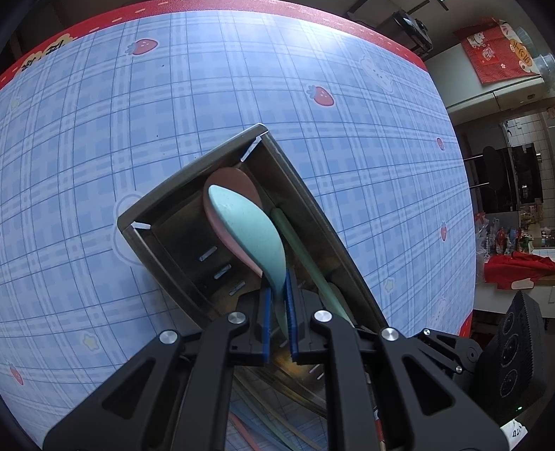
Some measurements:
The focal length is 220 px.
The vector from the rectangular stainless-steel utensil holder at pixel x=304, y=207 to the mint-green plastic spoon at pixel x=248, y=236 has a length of 4.9 centimetres.
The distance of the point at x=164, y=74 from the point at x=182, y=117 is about 4.9 centimetres.
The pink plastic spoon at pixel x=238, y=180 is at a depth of 12.8 centimetres.
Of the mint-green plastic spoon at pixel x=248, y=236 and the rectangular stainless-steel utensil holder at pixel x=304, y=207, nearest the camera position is the mint-green plastic spoon.
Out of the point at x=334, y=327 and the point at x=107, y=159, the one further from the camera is the point at x=107, y=159.
